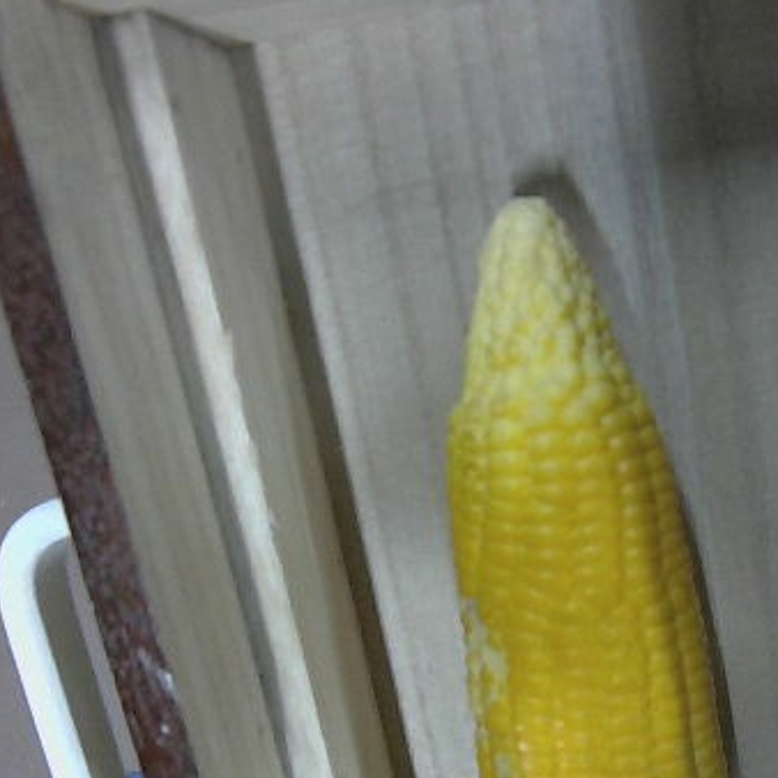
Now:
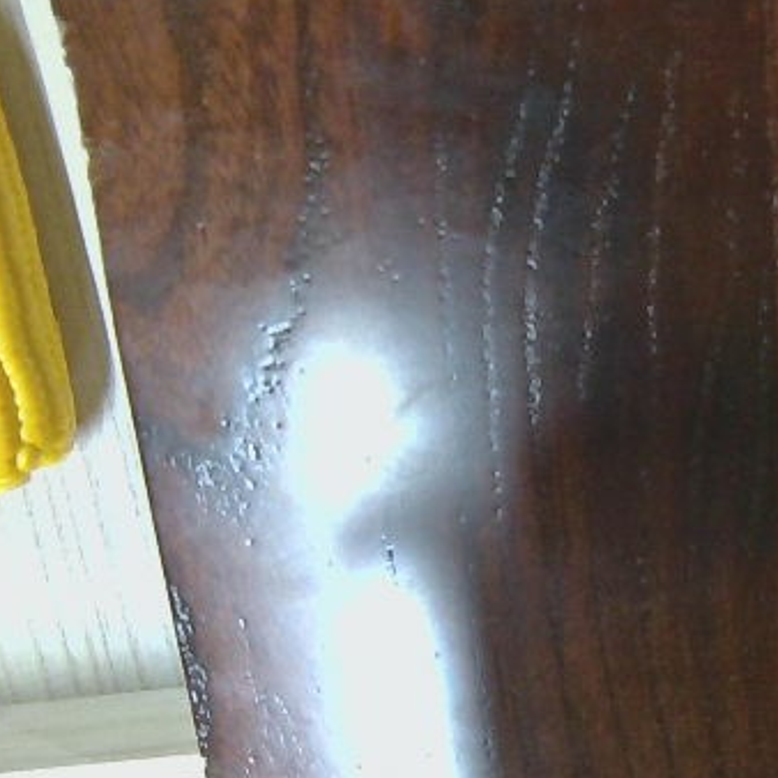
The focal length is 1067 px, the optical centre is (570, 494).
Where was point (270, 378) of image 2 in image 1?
out of view
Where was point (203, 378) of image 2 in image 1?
out of view
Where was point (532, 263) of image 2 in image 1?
out of view
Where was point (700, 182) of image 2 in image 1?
out of view
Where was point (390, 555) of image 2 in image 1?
out of view
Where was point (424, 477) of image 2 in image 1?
out of view
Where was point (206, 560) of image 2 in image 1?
out of view
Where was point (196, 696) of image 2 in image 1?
out of view
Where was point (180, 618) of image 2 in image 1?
out of view
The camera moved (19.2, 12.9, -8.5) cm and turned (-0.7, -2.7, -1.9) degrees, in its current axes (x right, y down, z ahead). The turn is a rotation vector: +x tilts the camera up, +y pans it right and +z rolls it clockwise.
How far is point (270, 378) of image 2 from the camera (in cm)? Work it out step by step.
Same point in image 1: out of view, so can't triangulate
Depth by eye: about 24.0 cm
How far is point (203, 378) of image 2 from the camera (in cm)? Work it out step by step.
Same point in image 1: out of view, so can't triangulate
Depth by eye: about 24.0 cm
